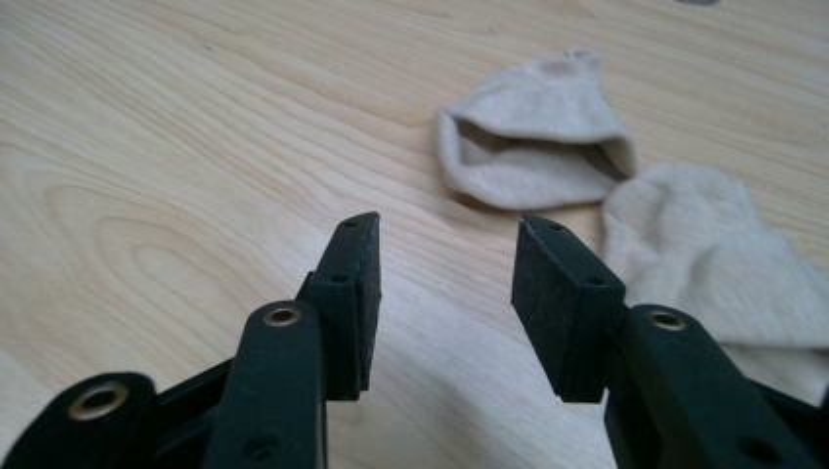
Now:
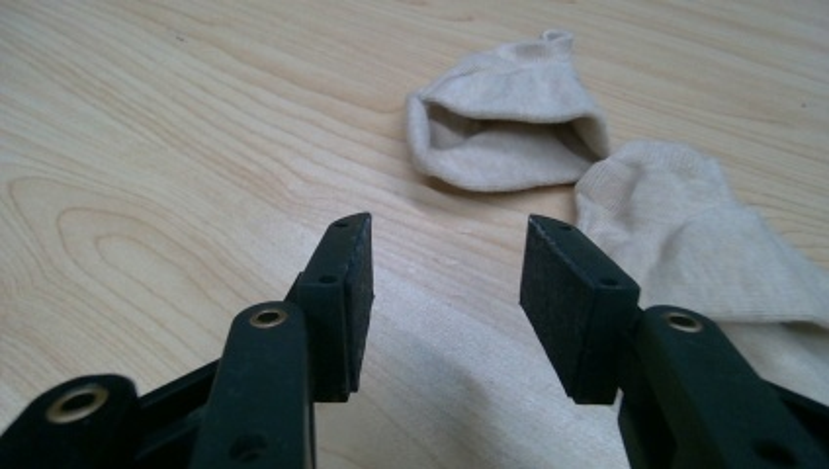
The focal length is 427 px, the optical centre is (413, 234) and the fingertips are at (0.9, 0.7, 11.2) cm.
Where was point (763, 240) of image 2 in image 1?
[791, 264]
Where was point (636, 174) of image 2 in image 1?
[664, 196]
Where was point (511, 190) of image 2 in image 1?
[540, 208]
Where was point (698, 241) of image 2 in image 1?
[728, 264]
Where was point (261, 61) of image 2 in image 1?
[289, 72]
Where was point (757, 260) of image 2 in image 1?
[787, 285]
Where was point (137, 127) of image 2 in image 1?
[169, 137]
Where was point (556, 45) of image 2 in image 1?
[582, 64]
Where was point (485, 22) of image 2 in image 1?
[508, 36]
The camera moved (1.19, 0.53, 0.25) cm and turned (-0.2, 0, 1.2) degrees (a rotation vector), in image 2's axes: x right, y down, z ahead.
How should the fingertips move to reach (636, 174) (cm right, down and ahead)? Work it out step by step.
In image 1: (664, 196)
Lens distortion: small
Without the rotation = (664, 196) rotated by (0.2, 0, -1.2) degrees = (663, 189)
Parallax in x = 663 - 636 = 27 px
Pixels from centre = 663 - 413 = 250 px
Depth = (focal length · move right - pixels from centre · move ahead) / parallax = (427 · 1.19 - 250 · 0.25) / 27 = (508.13 - 62.5) / 27 = 445.63 / 27 = 16.5 cm
Right of the camera = (x - centre x) · depth / focal length = (636 - 413) · 16.5 / 427 = 8.6 cm
Down from the camera = (y - centre y) · depth / focal length = (174 - 234) · 16.5 / 427 = -2.3 cm
From the fingertips = (right, down, depth) - fingertips = (8.6, -2.3, 16.5) - (0.9, 0.7, 11.2) = (7.7, -3.0, 5.3) cm
Would the fingertips close on that exact spot? no
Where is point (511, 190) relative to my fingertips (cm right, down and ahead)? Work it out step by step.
In image 1: (540, 208)
Lens distortion: small
Without the rotation = (540, 208) rotated by (0.2, 0, -1.2) degrees = (539, 204)
Parallax in x = 539 - 511 = 28 px
Pixels from centre = 539 - 413 = 126 px
Depth = (focal length · move right - pixels from centre · move ahead) / parallax = (427 · 1.19 - 126 · 0.25) / 28 = (508.13 - 31.5) / 28 = 476.63 / 28 = 17.0 cm
Right of the camera = (x - centre x) · depth / focal length = (511 - 413) · 17.0 / 427 = 3.9 cm
Down from the camera = (y - centre y) · depth / focal length = (190 - 234) · 17.0 / 427 = -1.8 cm
From the fingertips = (right, down, depth) - fingertips = (3.9, -1.8, 17.0) - (0.9, 0.7, 11.2) = (3.0, -2.5, 5.8) cm
Would the fingertips close on that exact spot? no
